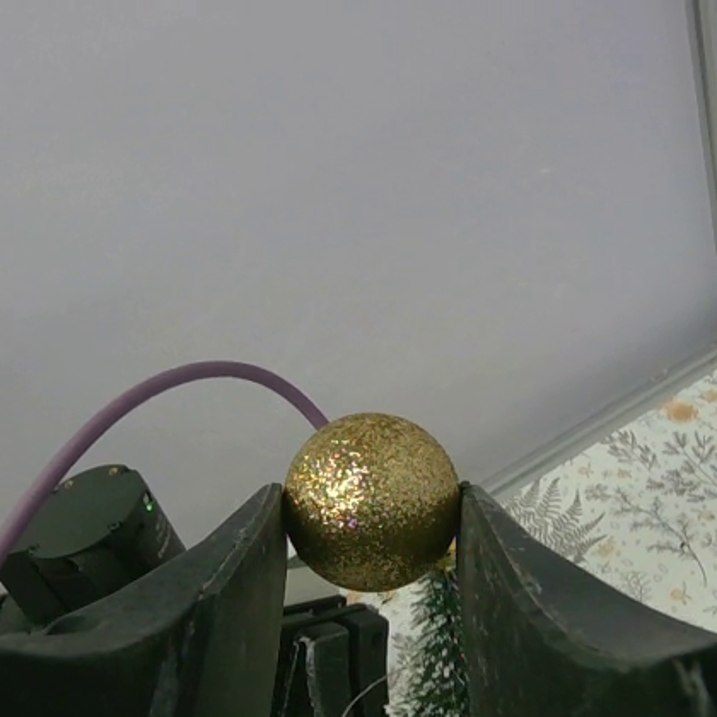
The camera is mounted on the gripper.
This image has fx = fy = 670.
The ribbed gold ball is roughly 36 millimeters across.
